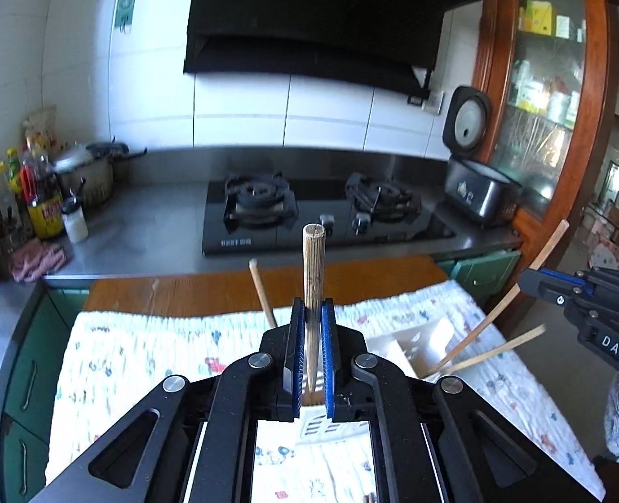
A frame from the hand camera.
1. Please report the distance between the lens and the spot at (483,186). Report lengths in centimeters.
Estimated at 81.8 centimeters.
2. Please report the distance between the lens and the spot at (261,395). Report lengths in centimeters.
Estimated at 7.3 centimeters.
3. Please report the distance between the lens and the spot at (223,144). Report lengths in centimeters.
Estimated at 89.4 centimeters.
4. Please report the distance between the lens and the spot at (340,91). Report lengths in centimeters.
Estimated at 88.2 centimeters.
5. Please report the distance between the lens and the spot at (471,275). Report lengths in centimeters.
Estimated at 79.4 centimeters.
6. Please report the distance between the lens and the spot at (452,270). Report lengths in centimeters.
Estimated at 77.2 centimeters.
